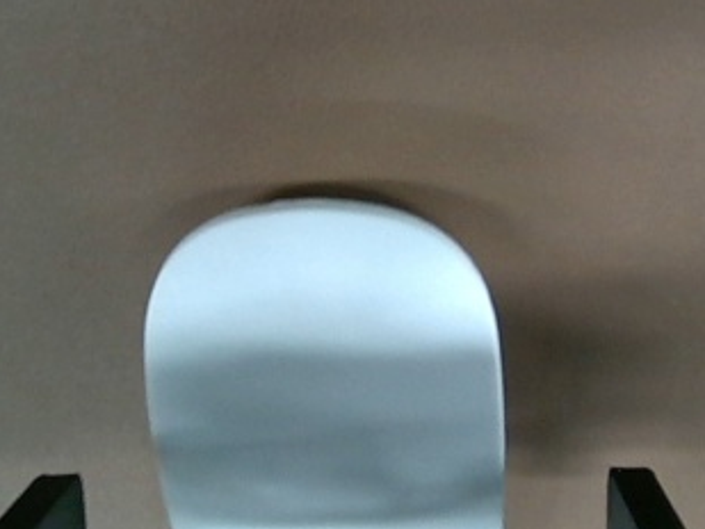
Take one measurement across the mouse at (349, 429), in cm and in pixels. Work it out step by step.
Actual size ~ 6.1 cm
Endpoints: (151, 429), (503, 429)
Size in pixels = 503 - 151 = 352 px
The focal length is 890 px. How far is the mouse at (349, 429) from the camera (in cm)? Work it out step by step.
Depth = focal length * actual size / size in pixels = 890 * 6.1 / 352 = 15.4 cm
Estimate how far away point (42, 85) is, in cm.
13.8
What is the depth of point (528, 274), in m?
0.15
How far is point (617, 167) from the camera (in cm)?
14.0
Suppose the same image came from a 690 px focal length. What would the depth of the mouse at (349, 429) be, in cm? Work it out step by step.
Depth = focal length * actual size / size in pixels = 690 * 6.1 / 352 = 12.0 cm
